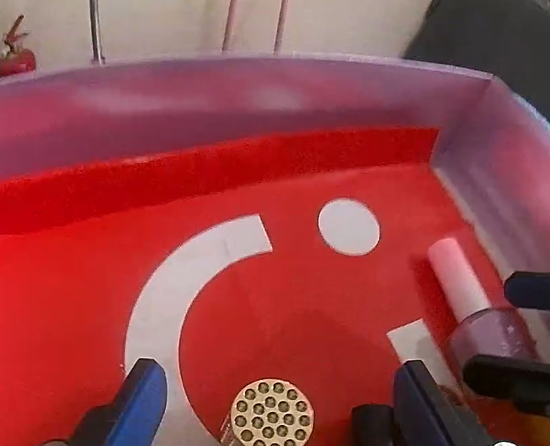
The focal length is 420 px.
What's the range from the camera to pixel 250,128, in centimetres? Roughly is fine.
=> 19 centimetres
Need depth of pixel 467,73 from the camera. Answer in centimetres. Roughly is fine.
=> 22 centimetres
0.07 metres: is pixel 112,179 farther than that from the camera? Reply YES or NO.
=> YES
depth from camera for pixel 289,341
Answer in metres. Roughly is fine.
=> 0.16 metres
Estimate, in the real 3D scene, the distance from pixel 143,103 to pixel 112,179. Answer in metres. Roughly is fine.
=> 0.03 metres
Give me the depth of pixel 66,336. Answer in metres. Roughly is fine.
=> 0.14 metres
